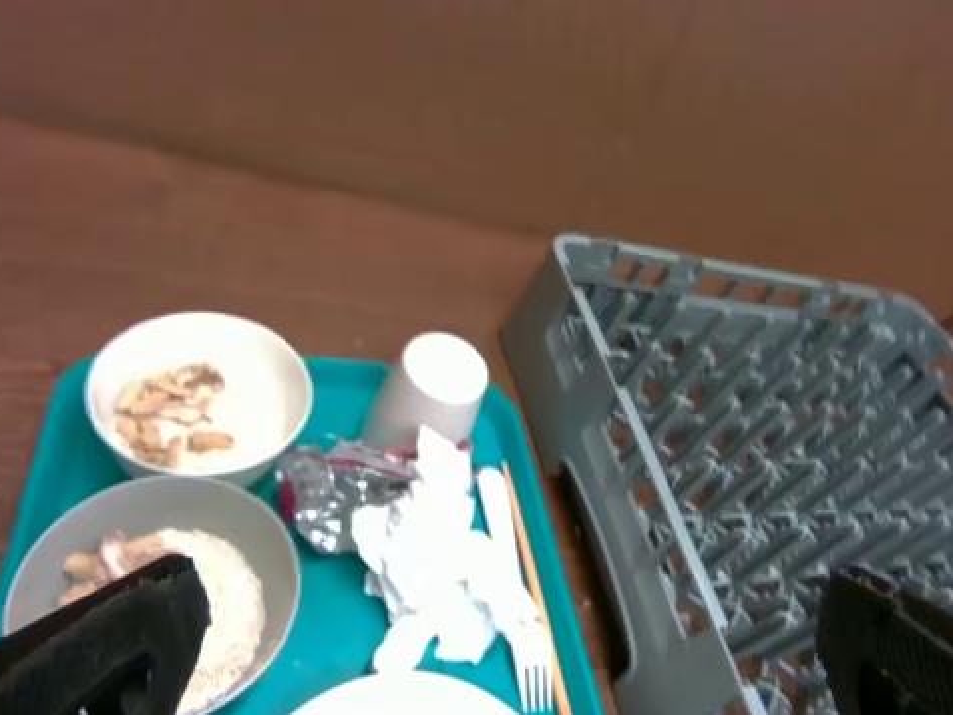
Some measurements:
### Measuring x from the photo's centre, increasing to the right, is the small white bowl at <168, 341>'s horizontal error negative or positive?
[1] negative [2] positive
[1] negative

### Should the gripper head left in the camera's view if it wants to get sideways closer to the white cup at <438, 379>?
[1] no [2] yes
[2] yes

